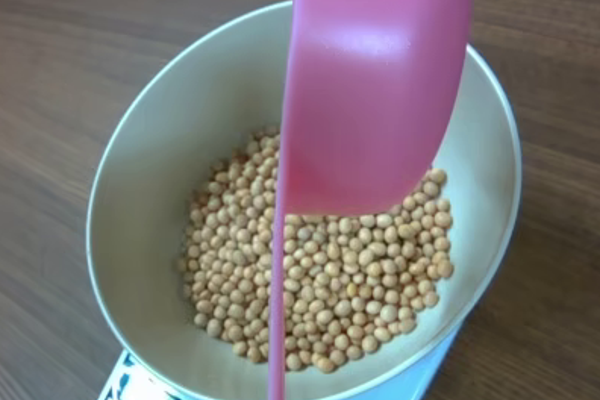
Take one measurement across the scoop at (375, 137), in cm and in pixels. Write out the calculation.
True span: about 3.6 cm
Edge pixels: (283, 129), (438, 143)
Span in the image = sqrt((438 - 283)^2 + (143 - 129)^2) = 156 px
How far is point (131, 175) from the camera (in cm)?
22.6
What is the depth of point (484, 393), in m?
0.228
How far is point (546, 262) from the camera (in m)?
0.237
